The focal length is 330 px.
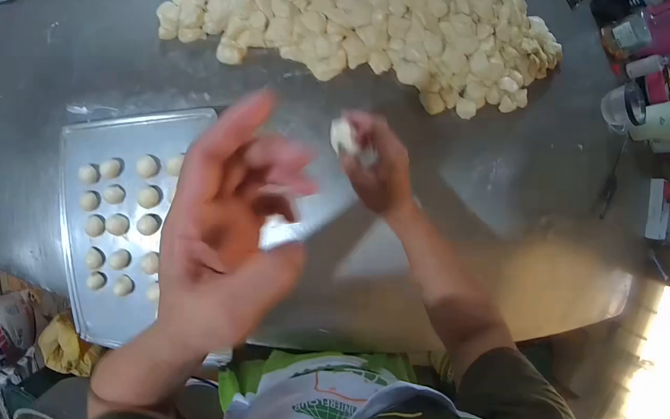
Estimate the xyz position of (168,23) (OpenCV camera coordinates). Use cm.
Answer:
(-28.7, -33.1, 44.9)

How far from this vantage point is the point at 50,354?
1052 mm

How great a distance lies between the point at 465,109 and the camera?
55.0 cm

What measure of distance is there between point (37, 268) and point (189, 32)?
0.627 meters

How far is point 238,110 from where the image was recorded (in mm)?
156

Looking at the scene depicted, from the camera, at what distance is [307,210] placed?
561 mm

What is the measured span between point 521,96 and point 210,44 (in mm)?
624

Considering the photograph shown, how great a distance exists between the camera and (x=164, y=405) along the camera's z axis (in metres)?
0.250

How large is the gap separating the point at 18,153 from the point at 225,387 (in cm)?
68.0

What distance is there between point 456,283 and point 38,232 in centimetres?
80.9

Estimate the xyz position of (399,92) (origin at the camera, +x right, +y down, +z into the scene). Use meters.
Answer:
(0.121, -0.204, 0.546)

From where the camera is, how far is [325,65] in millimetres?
508

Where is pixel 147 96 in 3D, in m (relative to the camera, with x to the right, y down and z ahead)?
(-0.335, -0.202, 0.489)

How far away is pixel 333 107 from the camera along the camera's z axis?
21.00 inches

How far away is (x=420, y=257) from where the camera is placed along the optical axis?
16.78 inches

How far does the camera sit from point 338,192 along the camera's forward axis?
55.8cm
